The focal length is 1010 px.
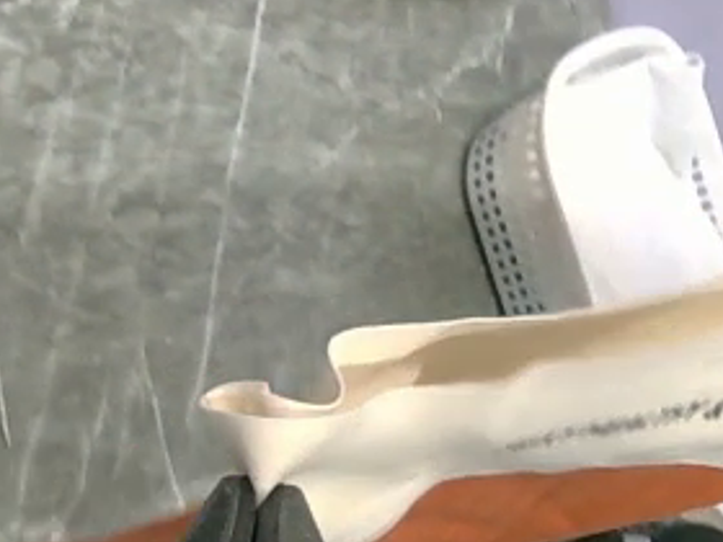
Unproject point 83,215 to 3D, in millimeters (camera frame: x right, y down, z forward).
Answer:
(-131, -26, 476)

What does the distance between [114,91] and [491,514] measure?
0.354 m

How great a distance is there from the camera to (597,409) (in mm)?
207

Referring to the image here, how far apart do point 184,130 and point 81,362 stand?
0.460ft

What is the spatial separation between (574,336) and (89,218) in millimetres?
327

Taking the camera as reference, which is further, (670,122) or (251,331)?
(670,122)

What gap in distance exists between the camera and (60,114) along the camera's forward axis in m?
0.478

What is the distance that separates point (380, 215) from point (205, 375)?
0.567ft

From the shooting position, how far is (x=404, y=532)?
0.207 metres

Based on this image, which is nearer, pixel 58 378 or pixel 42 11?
pixel 58 378

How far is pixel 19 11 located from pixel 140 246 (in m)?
0.121

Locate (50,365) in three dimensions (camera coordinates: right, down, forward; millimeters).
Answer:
(-140, 42, 447)

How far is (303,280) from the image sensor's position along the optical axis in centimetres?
57.2

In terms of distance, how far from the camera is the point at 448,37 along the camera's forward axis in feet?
2.343

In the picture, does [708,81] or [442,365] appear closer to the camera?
[442,365]

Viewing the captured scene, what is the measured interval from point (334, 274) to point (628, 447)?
1.255ft

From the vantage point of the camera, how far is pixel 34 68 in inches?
18.65

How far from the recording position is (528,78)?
779 mm

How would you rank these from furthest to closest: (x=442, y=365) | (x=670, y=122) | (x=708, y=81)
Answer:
(x=708, y=81), (x=670, y=122), (x=442, y=365)

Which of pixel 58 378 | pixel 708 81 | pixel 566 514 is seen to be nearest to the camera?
pixel 566 514

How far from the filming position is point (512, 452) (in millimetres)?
207

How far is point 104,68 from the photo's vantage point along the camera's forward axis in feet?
1.646

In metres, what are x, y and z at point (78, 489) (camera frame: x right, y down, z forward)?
(-0.128, 0.099, 0.445)
